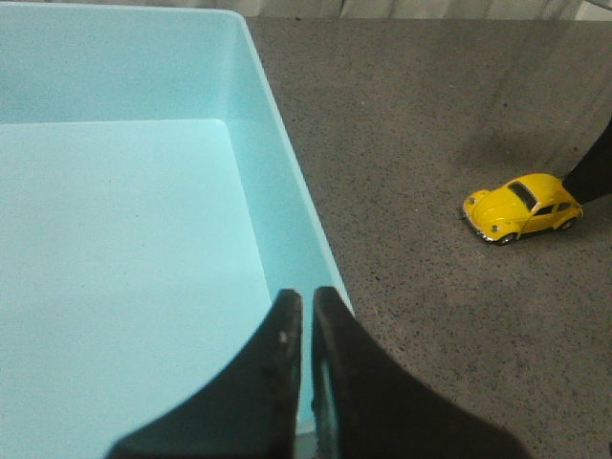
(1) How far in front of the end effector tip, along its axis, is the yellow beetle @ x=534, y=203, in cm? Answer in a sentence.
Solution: The approach-axis offset between the TCP and the yellow beetle @ x=534, y=203 is 26.5 cm.
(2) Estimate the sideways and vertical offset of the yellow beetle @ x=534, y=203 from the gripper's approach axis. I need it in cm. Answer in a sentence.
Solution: In the tool frame, pointing the fingers straight at the yellow beetle @ x=534, y=203 calls for a shift of 19.0 cm right and 5.9 cm down.
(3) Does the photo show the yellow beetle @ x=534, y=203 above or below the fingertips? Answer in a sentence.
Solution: The yellow beetle @ x=534, y=203 appears above the fingertips in the photo.
